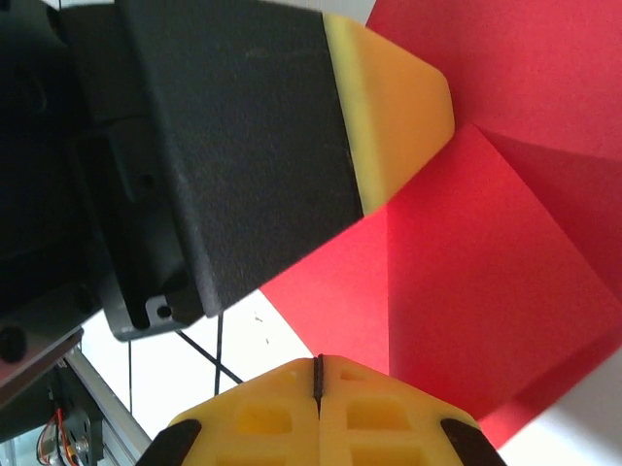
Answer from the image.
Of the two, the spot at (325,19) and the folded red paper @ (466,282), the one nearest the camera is the spot at (325,19).
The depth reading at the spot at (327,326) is 13.6 cm.
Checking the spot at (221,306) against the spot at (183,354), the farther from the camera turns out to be the spot at (183,354).
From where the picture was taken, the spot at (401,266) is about 11.2 cm away.
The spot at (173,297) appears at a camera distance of 7.6 cm.
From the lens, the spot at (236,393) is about 7.2 cm away.
